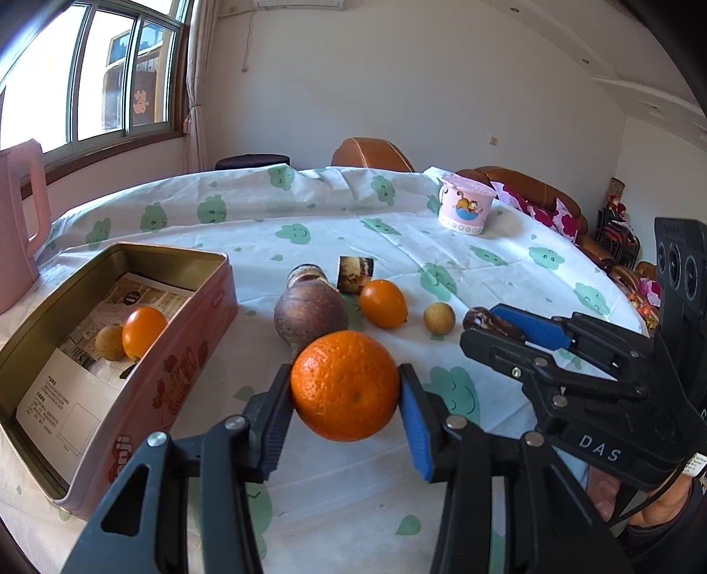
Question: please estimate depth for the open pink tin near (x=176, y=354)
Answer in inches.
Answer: 4.9 in

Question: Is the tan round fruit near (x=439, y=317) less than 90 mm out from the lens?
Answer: No

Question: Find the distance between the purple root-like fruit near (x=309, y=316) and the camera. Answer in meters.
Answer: 0.158 m

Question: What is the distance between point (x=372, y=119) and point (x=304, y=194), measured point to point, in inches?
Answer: 88.2 in

